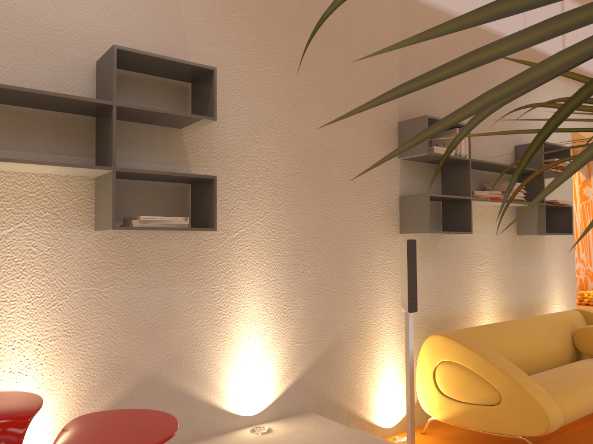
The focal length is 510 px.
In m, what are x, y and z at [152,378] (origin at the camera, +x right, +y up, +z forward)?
(-0.70, -0.76, 2.48)

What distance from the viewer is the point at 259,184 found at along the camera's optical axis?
114 inches

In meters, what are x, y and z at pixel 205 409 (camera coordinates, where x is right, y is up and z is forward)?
(-0.47, -0.96, 2.64)

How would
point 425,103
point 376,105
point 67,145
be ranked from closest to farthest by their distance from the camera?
point 376,105, point 67,145, point 425,103

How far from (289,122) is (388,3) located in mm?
1298

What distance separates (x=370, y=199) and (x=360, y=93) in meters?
0.71

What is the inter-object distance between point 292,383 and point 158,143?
1542mm

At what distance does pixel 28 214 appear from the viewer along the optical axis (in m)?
2.19

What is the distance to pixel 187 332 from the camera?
2.60 meters

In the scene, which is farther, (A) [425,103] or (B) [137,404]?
(A) [425,103]

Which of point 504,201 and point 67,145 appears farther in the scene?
point 67,145

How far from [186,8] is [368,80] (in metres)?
1.32

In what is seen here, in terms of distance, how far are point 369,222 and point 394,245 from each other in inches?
11.3

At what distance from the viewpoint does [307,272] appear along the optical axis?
3.07 metres

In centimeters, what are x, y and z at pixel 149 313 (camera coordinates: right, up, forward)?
(-71, -44, 248)

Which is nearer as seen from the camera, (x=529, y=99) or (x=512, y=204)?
(x=512, y=204)

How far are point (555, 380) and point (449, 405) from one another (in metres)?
0.69

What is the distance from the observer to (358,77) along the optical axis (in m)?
3.40

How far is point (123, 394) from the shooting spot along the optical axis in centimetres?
239

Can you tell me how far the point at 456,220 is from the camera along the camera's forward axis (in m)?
3.76

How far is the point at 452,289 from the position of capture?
3908 millimetres

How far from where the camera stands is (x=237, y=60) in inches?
112

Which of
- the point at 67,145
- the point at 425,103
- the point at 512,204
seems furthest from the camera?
the point at 512,204
